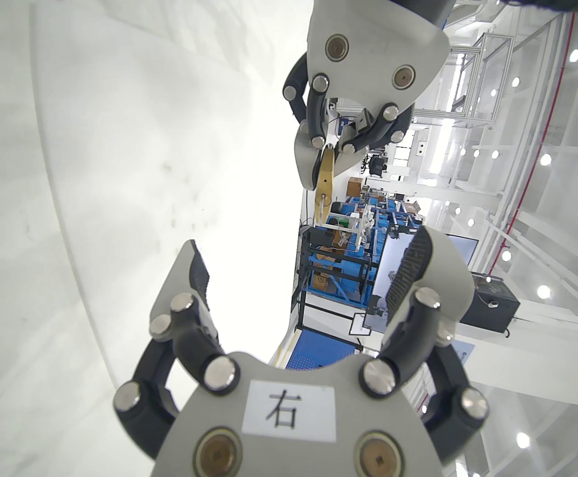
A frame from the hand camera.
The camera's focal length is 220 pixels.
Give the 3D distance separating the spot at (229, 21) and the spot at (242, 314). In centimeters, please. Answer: Around 37.8 centimeters
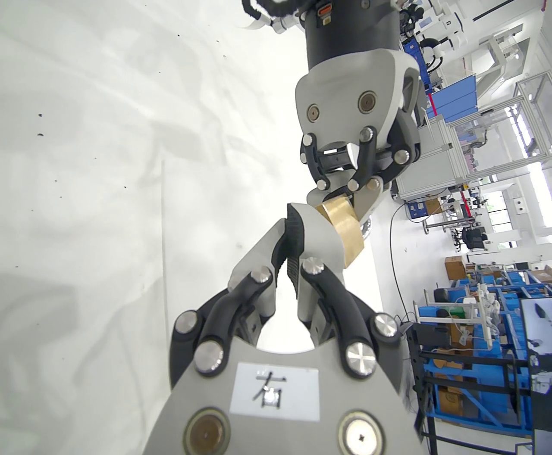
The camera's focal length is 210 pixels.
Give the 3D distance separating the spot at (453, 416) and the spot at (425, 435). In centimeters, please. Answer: Around 33.2 centimeters
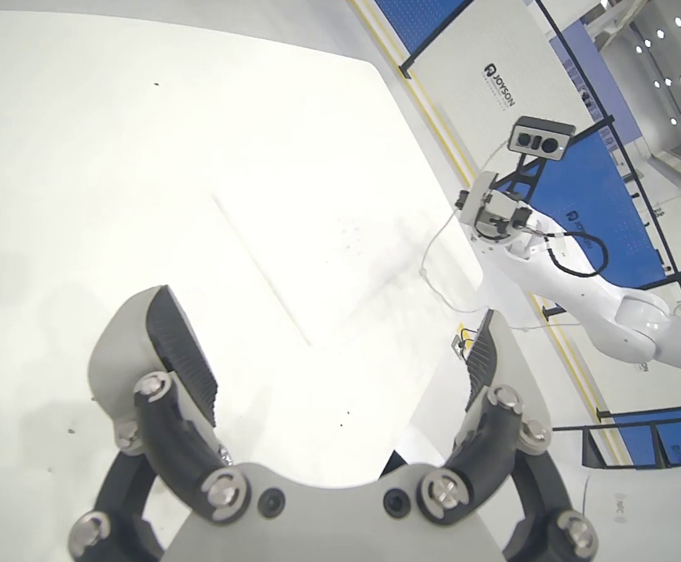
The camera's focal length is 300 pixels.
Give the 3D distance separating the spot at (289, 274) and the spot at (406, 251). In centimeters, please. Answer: Around 26.4 centimeters
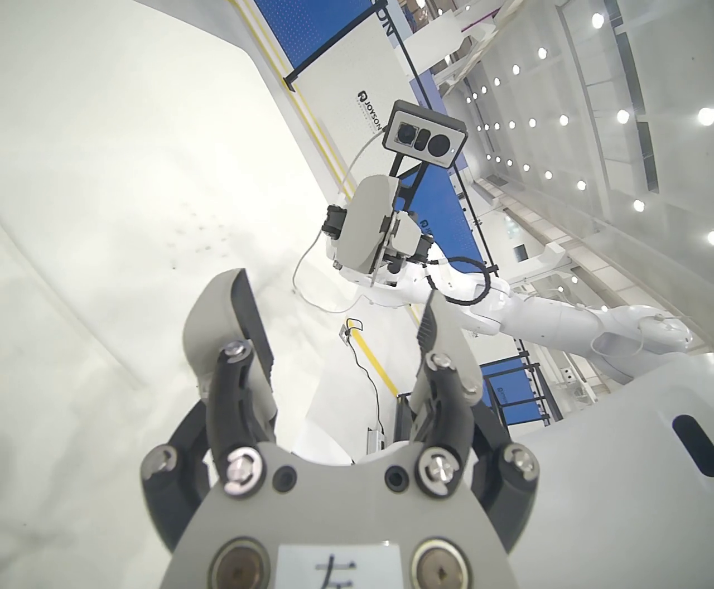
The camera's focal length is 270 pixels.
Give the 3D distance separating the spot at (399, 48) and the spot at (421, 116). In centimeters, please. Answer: Around 287.2 centimeters
